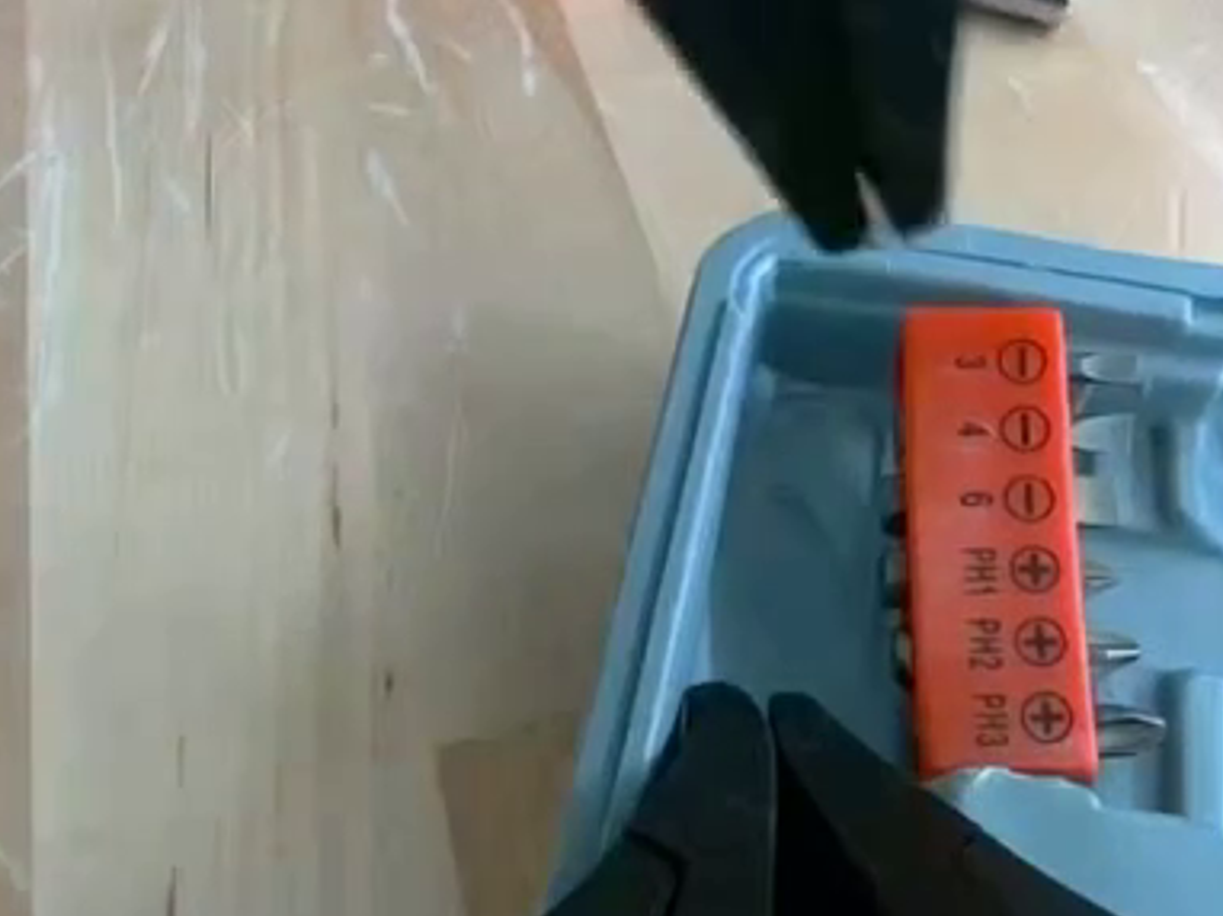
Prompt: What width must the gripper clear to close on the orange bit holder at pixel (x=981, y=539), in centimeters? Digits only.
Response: 2.0

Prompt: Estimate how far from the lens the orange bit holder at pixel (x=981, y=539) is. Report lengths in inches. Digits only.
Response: 4.6

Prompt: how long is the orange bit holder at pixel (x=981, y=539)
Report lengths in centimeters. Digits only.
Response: 5.4

